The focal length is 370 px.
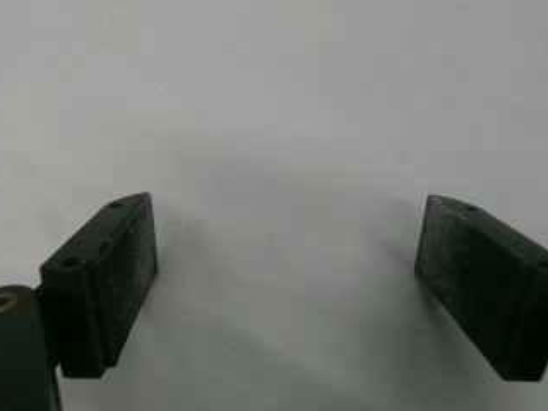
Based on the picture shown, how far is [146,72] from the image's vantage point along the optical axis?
0.135 metres

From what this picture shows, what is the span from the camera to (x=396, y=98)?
138 mm

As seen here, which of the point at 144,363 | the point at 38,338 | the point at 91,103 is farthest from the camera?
the point at 91,103

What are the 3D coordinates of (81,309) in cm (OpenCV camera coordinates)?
(-3.3, 1.8, 6.2)

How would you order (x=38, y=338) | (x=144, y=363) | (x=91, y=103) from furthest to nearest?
(x=91, y=103) → (x=144, y=363) → (x=38, y=338)

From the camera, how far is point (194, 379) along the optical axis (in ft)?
0.295

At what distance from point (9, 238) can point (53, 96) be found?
0.180 feet

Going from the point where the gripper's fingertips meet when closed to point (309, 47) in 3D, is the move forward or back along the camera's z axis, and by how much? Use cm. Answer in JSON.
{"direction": "forward", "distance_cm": 3.3}

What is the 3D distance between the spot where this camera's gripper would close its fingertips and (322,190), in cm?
1.8

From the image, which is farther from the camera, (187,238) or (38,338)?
(187,238)

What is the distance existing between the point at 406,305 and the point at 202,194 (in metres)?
0.067

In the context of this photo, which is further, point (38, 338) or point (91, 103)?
point (91, 103)

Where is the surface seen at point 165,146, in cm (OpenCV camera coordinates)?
(-3.6, -2.0, 12.3)

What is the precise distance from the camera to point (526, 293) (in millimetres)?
66

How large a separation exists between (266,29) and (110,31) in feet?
0.201

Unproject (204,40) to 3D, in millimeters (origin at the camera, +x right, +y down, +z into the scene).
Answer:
(-27, -64, 143)

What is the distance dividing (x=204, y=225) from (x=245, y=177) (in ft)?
0.068

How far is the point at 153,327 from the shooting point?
0.092 metres

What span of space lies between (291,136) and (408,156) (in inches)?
1.57

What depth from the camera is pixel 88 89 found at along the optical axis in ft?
0.428

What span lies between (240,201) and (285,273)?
27mm

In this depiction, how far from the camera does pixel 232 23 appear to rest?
0.147m

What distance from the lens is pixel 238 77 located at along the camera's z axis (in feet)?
0.451

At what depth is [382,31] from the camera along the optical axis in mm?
150

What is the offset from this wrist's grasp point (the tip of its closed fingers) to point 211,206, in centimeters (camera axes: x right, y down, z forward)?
(-2.3, -0.6, 0.2)

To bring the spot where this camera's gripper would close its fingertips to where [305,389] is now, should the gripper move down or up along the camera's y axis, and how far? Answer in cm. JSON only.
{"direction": "down", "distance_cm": 3.8}
